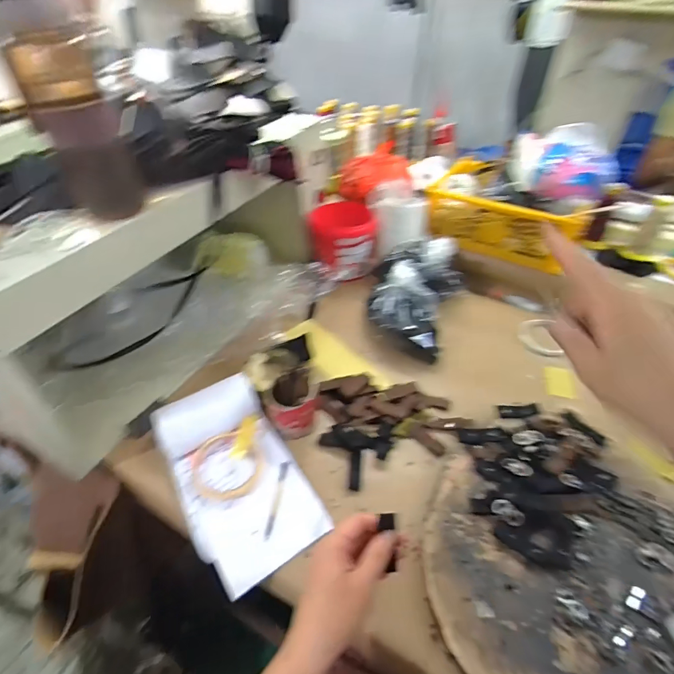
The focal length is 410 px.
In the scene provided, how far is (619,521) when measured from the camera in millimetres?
466

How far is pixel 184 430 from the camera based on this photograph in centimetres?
55.4

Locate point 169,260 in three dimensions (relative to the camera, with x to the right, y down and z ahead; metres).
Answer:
(-0.399, -0.184, 0.982)

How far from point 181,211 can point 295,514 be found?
426 millimetres

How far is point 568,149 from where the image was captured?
2.373 ft

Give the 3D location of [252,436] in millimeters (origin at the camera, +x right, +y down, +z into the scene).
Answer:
(-117, 137, 573)

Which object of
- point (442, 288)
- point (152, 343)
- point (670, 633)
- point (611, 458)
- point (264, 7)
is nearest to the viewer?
point (670, 633)

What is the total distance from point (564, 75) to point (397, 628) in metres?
1.055

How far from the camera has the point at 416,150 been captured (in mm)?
1195

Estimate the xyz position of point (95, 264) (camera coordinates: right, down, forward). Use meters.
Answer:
(-0.285, -0.086, 0.490)

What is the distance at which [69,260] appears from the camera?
1.515 ft

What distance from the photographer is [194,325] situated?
2.348 ft

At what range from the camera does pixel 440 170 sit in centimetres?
96.4

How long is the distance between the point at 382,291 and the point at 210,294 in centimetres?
30.1

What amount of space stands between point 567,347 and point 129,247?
50.1cm

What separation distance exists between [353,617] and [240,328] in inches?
20.39

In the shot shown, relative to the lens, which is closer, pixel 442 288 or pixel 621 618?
pixel 621 618

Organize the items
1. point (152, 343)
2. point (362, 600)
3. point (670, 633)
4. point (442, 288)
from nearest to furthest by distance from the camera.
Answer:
point (362, 600) → point (670, 633) → point (152, 343) → point (442, 288)

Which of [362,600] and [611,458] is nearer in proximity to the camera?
[362,600]

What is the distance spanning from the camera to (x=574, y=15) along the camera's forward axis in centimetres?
80.8

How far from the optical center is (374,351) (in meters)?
0.725

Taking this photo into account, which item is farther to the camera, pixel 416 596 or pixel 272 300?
pixel 272 300

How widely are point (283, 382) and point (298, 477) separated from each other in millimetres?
130
